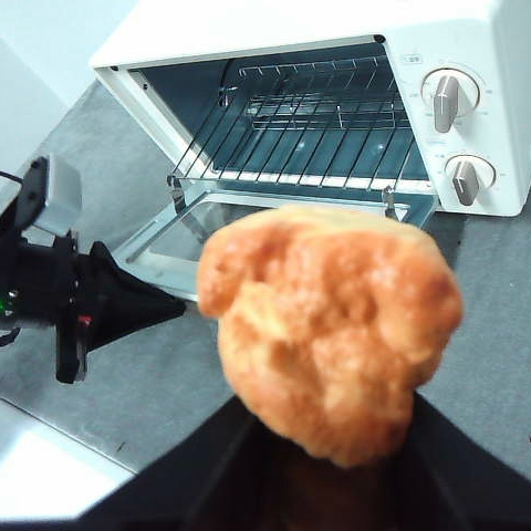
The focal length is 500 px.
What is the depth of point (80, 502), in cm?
43.9
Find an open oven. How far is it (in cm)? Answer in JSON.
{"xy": [514, 100], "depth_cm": 32.3}
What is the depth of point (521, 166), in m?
0.368
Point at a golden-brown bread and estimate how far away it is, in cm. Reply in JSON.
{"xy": [332, 333], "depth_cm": 8.4}
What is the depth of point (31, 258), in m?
0.370
